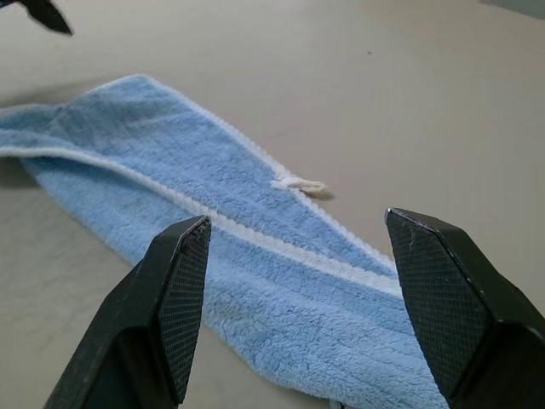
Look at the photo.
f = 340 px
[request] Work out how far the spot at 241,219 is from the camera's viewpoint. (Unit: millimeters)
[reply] 234 millimeters
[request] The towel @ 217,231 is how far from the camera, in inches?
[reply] 8.9 inches
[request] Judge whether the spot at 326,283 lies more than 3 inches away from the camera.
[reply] yes
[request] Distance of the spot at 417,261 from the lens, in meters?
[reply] 0.084 meters
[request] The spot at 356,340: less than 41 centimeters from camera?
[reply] yes
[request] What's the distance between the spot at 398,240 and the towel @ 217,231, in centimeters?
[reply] 14.7 centimeters
